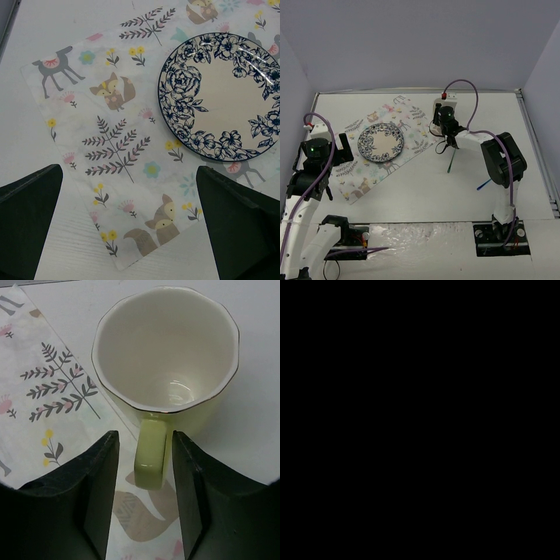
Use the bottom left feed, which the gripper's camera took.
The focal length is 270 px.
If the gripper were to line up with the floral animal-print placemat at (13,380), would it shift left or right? left
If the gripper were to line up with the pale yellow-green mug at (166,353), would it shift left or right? right
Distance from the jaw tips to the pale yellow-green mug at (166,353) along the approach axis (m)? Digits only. 0.067
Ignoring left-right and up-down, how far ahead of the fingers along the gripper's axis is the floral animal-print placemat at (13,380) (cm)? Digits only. 11.5
